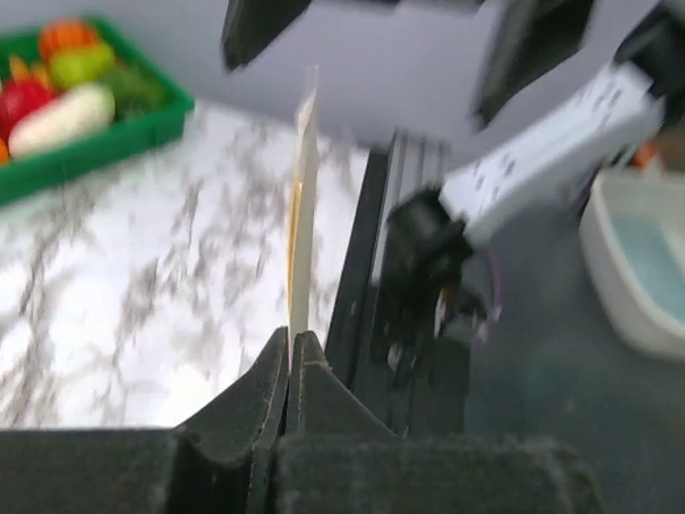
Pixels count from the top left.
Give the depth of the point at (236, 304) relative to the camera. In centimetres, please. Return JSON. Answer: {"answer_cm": 58}
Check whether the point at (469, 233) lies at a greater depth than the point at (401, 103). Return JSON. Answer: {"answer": false}
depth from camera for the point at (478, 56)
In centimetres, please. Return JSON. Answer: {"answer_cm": 70}
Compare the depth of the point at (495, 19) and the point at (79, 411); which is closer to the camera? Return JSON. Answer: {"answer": "point at (79, 411)"}
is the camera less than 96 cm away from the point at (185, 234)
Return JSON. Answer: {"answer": true}
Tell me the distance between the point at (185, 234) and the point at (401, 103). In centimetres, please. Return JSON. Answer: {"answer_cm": 37}
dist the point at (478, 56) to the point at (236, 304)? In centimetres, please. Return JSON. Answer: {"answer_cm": 46}
